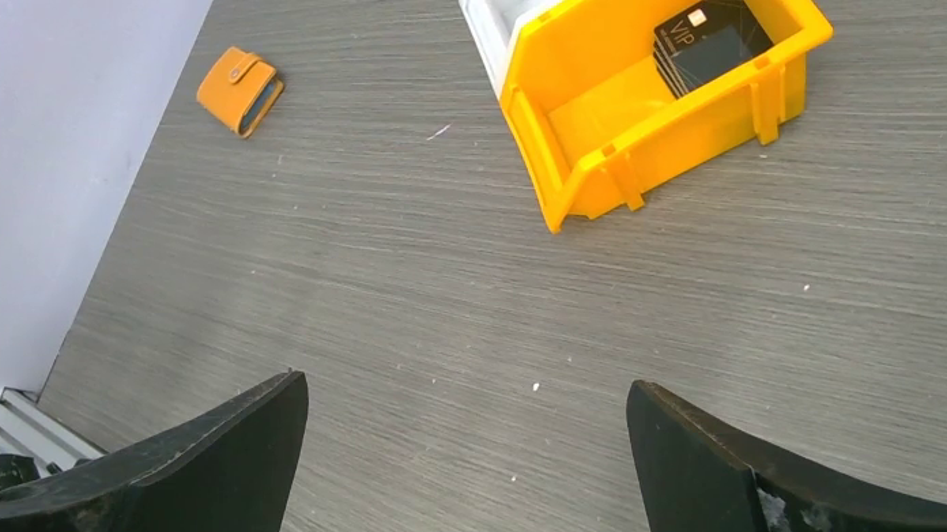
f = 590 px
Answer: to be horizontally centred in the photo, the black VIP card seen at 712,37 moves left.
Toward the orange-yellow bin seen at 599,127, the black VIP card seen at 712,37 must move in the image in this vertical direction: down.
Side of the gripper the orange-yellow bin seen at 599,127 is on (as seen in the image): right
